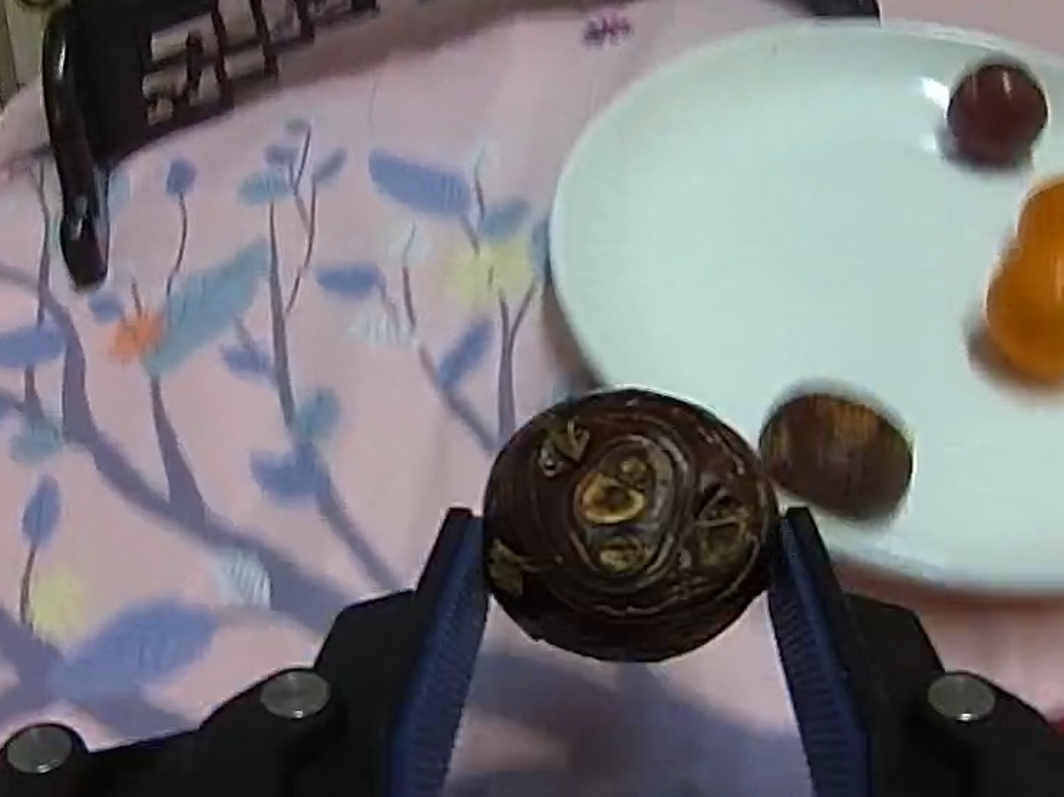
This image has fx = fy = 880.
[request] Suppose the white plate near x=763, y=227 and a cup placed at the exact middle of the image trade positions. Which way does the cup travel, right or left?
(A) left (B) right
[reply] B
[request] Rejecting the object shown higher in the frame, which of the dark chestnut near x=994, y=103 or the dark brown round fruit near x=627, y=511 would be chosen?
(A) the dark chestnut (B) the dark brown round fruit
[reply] B
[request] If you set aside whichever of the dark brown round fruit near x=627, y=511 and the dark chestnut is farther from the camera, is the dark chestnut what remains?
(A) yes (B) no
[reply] B
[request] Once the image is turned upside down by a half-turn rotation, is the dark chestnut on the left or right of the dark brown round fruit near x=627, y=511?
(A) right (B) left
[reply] B
